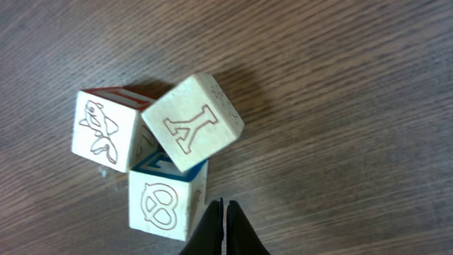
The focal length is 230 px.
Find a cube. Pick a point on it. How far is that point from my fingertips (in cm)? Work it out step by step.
Where the fingertips would meet: at (223, 211), depth ≈ 9.5 cm
Cube: at (192, 120), depth ≈ 9.0 cm
Forward = object depth - fingertip depth = 9.0 - 9.5 = -0.5 cm
Right of the fingertips ≈ -1.2 cm
Down from the fingertips ≈ -3.8 cm
Total distance = sqrt(forward^2 + right^2 + down^2) = sqrt((-0.5)^2 + (-1.2)^2 + (-3.8)^2) = 4.0 cm
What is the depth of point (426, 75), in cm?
9.8
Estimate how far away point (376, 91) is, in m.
0.103
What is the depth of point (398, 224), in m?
0.114
